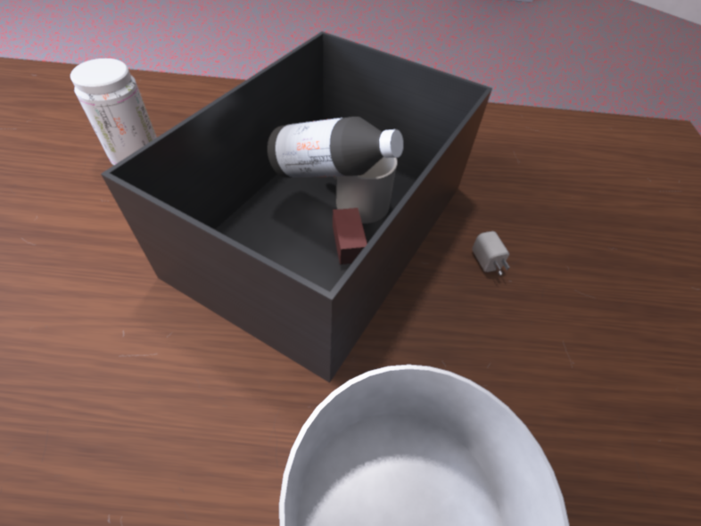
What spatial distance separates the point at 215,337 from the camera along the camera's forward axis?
0.480 metres

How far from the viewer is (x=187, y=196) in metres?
0.501

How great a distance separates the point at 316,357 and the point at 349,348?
53mm

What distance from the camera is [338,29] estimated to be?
236.7cm

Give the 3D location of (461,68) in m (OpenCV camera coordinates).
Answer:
(0.582, -1.024, 2.168)

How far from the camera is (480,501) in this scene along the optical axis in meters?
0.387

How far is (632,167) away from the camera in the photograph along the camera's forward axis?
0.718 metres

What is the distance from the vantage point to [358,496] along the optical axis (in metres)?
0.384

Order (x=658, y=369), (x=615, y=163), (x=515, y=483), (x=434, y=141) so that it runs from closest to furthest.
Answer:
(x=515, y=483)
(x=658, y=369)
(x=434, y=141)
(x=615, y=163)

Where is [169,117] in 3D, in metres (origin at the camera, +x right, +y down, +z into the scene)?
(-0.322, -0.260, 0.737)

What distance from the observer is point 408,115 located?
0.613 metres

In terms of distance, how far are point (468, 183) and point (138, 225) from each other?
0.485m

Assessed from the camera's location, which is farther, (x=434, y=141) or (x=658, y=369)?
(x=434, y=141)

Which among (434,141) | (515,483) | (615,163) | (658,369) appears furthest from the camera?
(615,163)

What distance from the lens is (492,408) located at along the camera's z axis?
342mm

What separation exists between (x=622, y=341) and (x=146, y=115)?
72.0 centimetres

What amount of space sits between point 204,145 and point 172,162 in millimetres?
48

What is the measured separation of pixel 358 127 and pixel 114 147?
38.2 cm

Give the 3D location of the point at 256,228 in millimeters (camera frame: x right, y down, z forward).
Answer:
(-133, -48, 582)

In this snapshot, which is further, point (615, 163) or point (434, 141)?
point (615, 163)

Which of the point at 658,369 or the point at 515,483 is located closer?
the point at 515,483

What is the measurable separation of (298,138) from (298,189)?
0.138m

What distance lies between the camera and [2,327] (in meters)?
0.474
